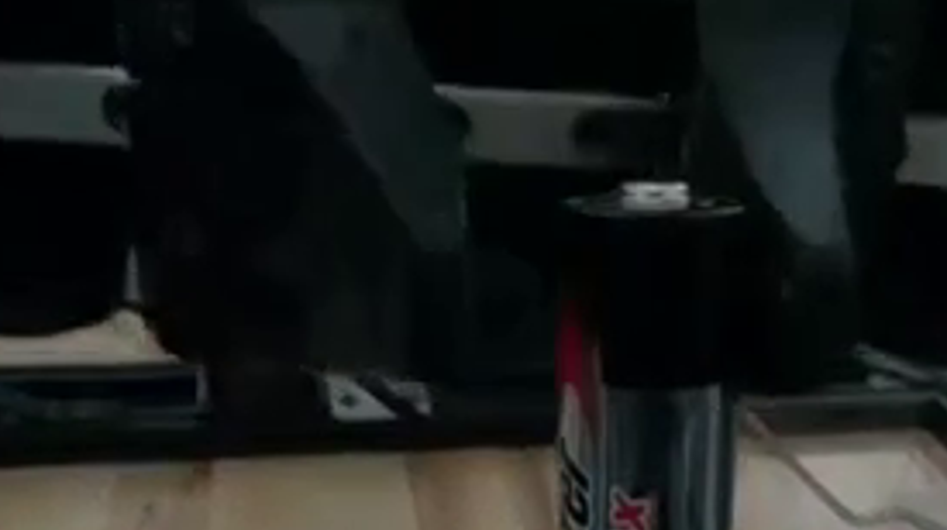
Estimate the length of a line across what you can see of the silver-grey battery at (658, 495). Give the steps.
Real size ≈ 1.4 cm
Edges: (558, 493), (730, 498)
Size in the image = √((730 − 558)² + (498 − 493)²) = 172 px
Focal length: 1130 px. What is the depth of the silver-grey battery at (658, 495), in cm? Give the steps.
Depth = focal length × real size / size in the image = 1130 × 1.4 / 172 = 9.2 cm
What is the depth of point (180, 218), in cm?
13.0
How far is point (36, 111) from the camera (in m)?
0.143
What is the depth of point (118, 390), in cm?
56.2
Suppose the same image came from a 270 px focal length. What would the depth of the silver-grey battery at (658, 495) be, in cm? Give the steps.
Depth = focal length × real size / size in the image = 270 × 1.4 / 172 = 2.2 cm
